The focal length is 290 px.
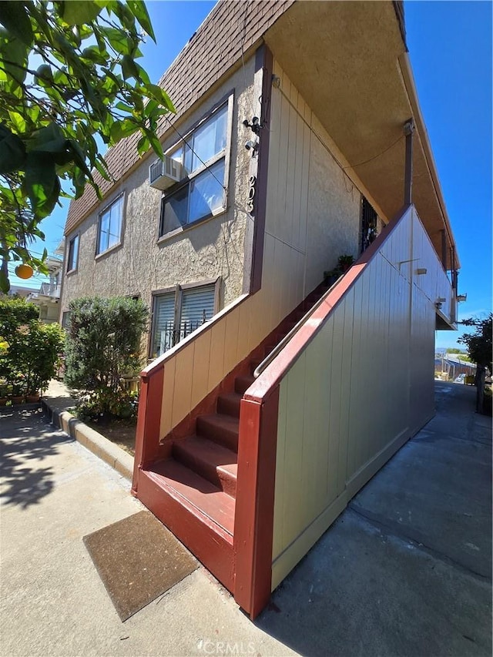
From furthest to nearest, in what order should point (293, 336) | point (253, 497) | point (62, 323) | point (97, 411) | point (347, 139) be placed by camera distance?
point (62, 323), point (347, 139), point (97, 411), point (293, 336), point (253, 497)

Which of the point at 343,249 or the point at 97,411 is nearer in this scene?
the point at 97,411

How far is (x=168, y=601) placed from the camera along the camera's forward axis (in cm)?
183

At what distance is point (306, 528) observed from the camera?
7.56 feet

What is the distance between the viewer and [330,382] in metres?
2.61

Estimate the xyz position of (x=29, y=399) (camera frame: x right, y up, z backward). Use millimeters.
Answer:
(-4887, -1597, -6430)

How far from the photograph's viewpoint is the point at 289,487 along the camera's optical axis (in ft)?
6.79

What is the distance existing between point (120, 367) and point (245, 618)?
403 cm

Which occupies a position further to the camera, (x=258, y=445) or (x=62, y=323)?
(x=62, y=323)

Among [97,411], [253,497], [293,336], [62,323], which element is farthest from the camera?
[62,323]

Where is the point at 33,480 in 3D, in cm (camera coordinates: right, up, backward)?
(-241, -172, -323)

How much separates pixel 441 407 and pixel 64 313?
14.6m

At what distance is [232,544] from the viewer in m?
1.90

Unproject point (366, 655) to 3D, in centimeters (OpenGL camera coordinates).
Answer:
(66, -180, -157)

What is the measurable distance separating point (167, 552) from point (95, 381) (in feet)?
10.9

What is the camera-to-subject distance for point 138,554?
2195 mm

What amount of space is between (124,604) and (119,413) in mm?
3600

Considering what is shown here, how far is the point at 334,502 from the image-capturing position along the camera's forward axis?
9.02 ft

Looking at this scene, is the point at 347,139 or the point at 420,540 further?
the point at 347,139

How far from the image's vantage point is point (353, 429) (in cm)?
316

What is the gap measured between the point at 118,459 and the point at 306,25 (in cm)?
625

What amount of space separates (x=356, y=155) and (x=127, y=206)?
5.84 m

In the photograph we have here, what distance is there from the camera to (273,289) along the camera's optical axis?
4.56m
